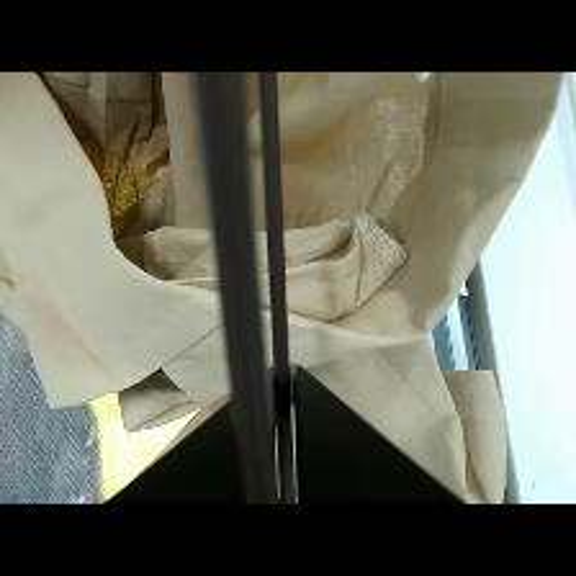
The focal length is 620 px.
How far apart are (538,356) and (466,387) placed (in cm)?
6.5

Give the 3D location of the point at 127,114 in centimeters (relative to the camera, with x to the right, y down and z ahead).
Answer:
(-5.5, -7.2, 24.1)

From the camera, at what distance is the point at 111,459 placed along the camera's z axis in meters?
0.284

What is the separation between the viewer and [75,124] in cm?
23.8

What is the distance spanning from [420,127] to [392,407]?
0.114 m

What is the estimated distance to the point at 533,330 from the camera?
1.039 feet

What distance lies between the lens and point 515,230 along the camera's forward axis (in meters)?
0.320

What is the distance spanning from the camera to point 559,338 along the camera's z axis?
1.048ft

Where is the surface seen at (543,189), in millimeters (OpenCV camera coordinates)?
(145, -58, 326)

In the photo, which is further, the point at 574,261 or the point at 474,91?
the point at 574,261

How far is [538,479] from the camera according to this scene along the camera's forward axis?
31.0cm

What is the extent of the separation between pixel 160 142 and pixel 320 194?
0.217ft

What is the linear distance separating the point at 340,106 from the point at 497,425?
0.508 ft

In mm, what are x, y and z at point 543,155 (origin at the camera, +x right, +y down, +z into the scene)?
(146, -76, 329)

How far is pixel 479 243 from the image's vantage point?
20.3 centimetres

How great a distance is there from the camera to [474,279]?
313mm

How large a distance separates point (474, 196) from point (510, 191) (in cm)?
1.1

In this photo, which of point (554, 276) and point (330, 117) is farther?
point (554, 276)

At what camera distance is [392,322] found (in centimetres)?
20.4

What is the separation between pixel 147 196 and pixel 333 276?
8.2 cm

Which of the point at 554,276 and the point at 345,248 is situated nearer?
the point at 345,248
